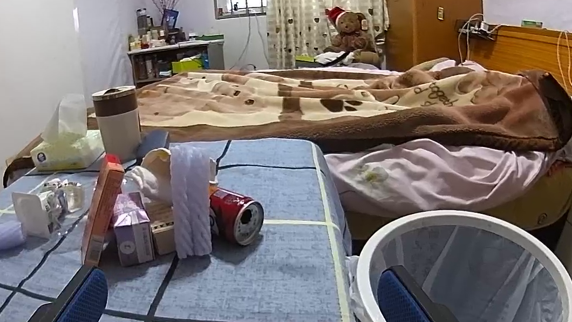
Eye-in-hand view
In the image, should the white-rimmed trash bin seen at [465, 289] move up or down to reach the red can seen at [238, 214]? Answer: up
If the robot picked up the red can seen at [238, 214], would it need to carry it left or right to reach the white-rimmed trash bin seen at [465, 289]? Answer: right
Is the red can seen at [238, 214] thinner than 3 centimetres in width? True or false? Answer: false
